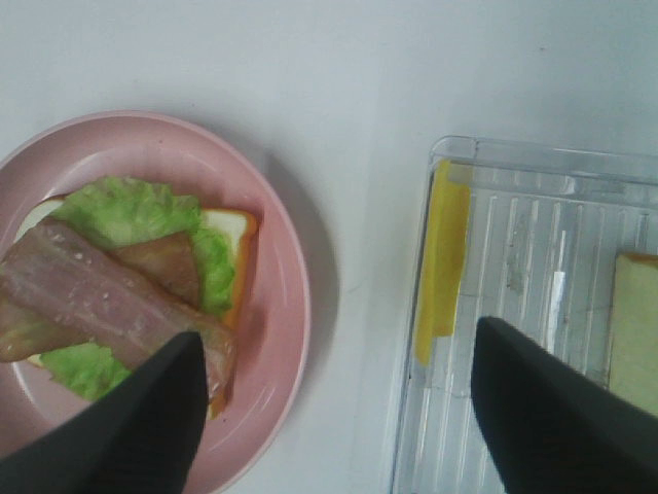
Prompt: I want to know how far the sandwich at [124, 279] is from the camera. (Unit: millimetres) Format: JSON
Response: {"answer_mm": 267}

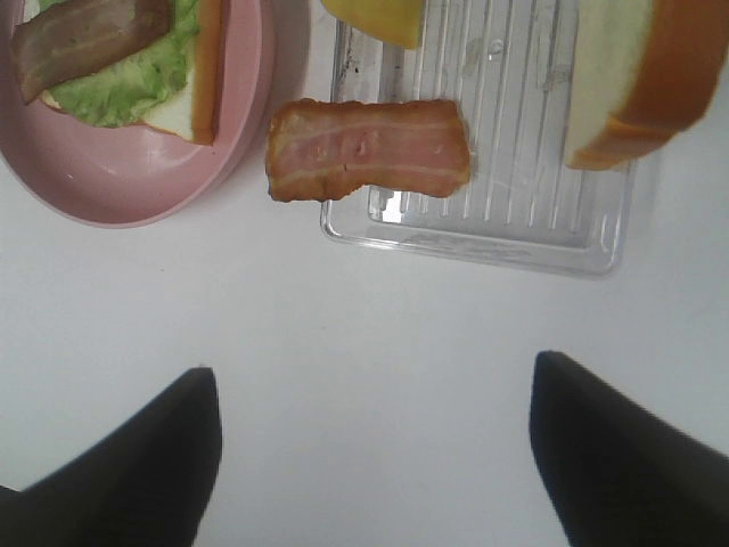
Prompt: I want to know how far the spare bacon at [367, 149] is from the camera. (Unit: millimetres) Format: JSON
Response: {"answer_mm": 288}

